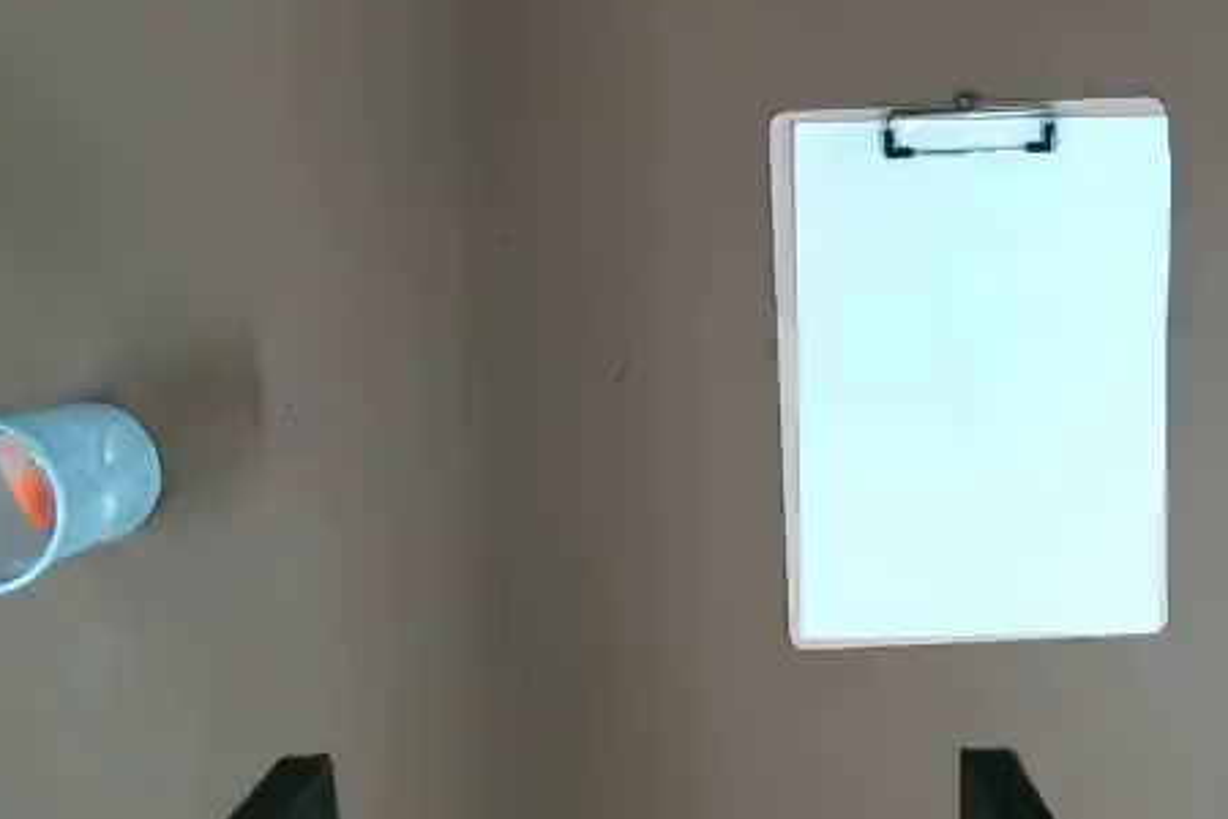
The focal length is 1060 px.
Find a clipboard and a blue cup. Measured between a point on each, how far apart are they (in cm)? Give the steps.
Clipboard: at (978, 378), depth ≈ 60.4 cm
Blue cup: at (17, 500), depth ≈ 57.7 cm
Difference in the image plane ≈ 53.9 cm
Depth difference = 60.4 − 57.7 = 2.7 cm
Straight-line distance = √(difference in the image plane² + depth difference²) = √(53.9² + 2.7²) = 54.0 cm
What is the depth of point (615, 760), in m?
0.628
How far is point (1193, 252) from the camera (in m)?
0.597
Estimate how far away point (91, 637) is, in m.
0.622
